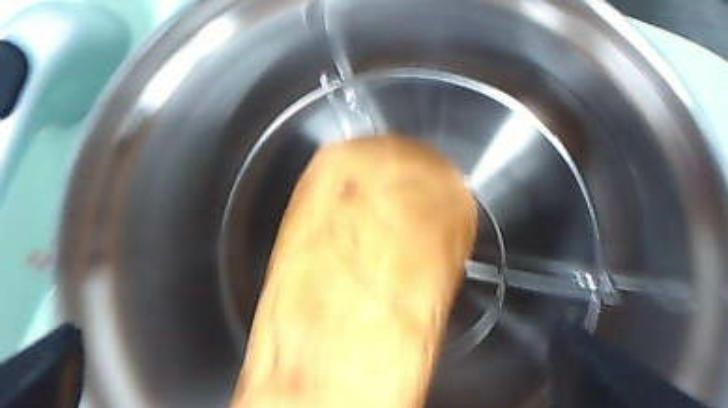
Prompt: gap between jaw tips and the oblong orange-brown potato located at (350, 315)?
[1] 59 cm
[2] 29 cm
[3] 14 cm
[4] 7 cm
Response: [4] 7 cm

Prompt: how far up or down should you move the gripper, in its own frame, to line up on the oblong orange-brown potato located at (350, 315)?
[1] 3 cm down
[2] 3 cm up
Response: [1] 3 cm down

